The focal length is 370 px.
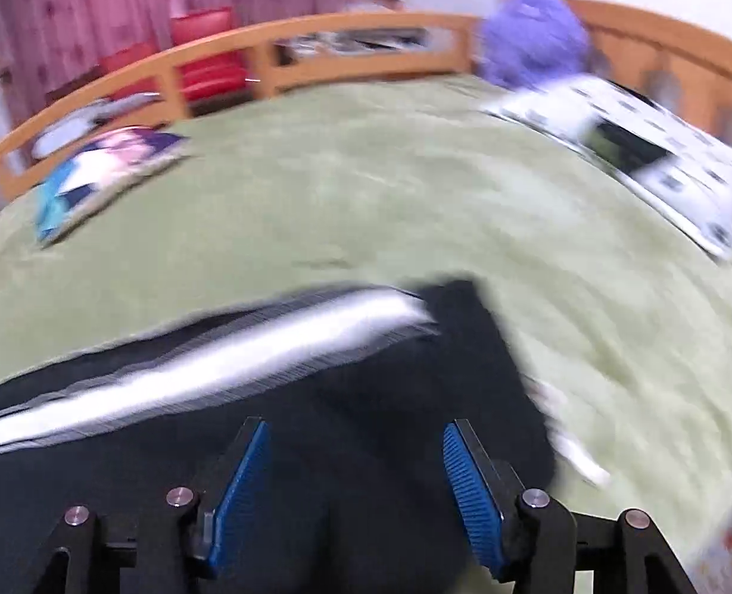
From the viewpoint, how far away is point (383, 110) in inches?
31.29

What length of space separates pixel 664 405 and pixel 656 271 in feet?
0.64

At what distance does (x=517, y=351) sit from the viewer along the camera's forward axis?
0.26 metres

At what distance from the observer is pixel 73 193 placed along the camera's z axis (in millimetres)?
506

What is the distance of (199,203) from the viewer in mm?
505

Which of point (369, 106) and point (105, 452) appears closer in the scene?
point (105, 452)

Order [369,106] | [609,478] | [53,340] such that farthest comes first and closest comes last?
[369,106], [53,340], [609,478]

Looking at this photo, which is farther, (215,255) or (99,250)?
(99,250)

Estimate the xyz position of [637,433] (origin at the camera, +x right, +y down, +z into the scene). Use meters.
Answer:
(0.198, 0.092, 0.199)

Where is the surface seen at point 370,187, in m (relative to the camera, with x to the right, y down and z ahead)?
(0.006, -0.147, 0.479)

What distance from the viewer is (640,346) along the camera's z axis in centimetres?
25.4

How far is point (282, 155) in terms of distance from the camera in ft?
2.01

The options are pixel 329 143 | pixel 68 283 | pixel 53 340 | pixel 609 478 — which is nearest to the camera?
pixel 609 478

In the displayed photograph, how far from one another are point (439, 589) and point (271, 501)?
0.10 m

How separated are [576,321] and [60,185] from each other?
0.84 m

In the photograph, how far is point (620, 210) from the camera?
43.0 centimetres

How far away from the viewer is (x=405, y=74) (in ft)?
3.40

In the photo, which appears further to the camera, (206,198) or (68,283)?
(206,198)

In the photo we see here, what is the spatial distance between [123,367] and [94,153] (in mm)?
589

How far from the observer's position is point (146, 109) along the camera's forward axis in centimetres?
82.2

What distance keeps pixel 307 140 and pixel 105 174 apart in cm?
39.9

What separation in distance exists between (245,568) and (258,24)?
1155mm

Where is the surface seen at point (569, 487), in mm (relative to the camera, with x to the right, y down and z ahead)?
(129, 115, 182)
